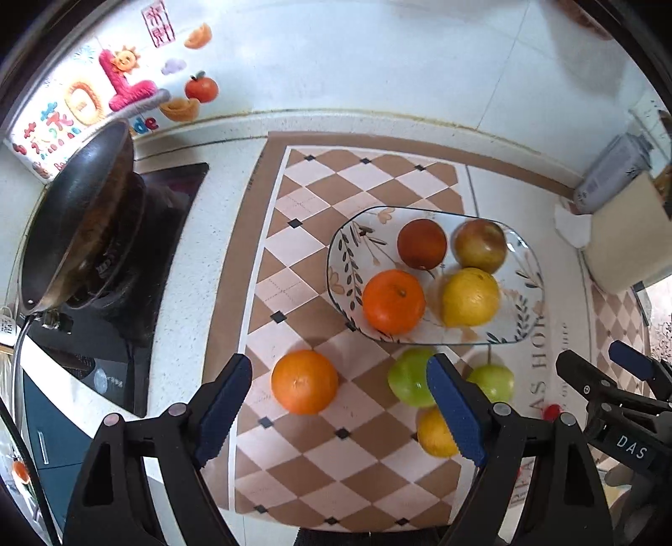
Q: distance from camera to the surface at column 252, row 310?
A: 282mm
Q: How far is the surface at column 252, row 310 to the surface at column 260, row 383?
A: 83mm
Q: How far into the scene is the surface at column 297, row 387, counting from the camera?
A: 210mm
